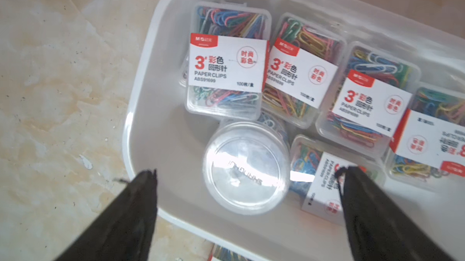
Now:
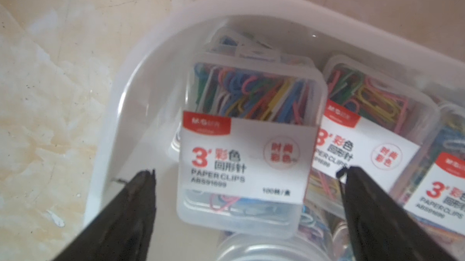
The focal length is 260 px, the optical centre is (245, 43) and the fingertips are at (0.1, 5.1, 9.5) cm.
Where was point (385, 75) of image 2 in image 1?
[316, 25]
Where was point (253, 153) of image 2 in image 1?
[231, 57]
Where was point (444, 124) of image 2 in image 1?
[353, 55]
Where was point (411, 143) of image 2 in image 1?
[332, 64]
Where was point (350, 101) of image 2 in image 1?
[294, 41]
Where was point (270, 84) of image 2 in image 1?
[241, 20]
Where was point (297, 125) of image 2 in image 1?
[255, 39]
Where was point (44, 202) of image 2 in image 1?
[78, 148]
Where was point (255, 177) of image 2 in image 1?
[232, 74]
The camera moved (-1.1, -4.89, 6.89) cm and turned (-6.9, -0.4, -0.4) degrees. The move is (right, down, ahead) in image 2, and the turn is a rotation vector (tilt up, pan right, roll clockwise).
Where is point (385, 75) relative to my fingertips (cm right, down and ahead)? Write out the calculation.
Match in image 1: (316, 25)
Lens distortion: small
Corrected for the turn = (316, 25) rotated by (6.9, 0.4, 0.4) degrees = (319, -6)
Disparity in y = -6 - 75 = -81 px
Pixels from centre = -6 - 43 = -49 px
Depth = (focal length * move down - pixels from centre * move ahead) / disparity = (260 * (-4.89) - (-49) * 6.89) / (-81) = (-1271.4 - (-337.61)) / (-81) = -933.79 / (-81) = 11.5 cm
Right of the camera = (x - centre x) * depth / focal length = (385 - 245) * 11.5 / 260 = 6.2 cm
Down from the camera = (y - centre y) * depth / focal length = (75 - 43) * 11.5 / 260 = 1.4 cm
Offset = (right, down, depth) - fingertips = (6.2, 1.4, 11.5) - (0.1, 5.1, 9.5) = (6.1, -3.7, 2.0) cm
Would the fingertips close on that exact spot? no
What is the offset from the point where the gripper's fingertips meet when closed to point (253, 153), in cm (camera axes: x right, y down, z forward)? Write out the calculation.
Match in image 1: (231, 57)
Lens distortion: small
Corrected for the turn = (231, 57) rotated by (6.9, 0.4, 0.4) degrees = (233, 26)
Disparity in y = 26 - 153 = -127 px
Pixels from centre = 26 - 43 = -17 px
Depth = (focal length * move down - pixels from centre * move ahead) / disparity = (260 * (-4.89) - (-17) * 6.89) / (-127) = (-1271.4 - (-117.13)) / (-127) = -1154.27 / (-127) = 9.1 cm
Right of the camera ≈ 0.3 cm
Down from the camera ≈ 3.6 cm
Offset = (right, down, depth) - fingertips = (0.3, 3.6, 9.1) - (0.1, 5.1, 9.5) = (0.2, -1.5, -0.4) cm
Would the fingertips close on that exact spot? maybe
